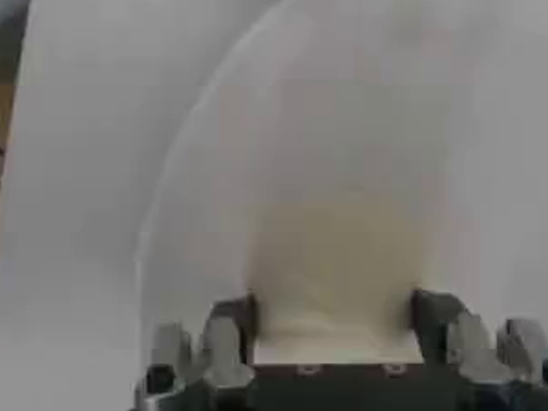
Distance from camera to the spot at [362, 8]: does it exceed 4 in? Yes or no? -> Yes.
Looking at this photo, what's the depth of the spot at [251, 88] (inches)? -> 8.8 in.
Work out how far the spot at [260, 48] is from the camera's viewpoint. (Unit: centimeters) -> 22.1 cm.
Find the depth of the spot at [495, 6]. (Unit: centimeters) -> 23.5 cm.
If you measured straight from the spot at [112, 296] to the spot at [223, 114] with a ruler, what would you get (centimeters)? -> 8.5 cm.
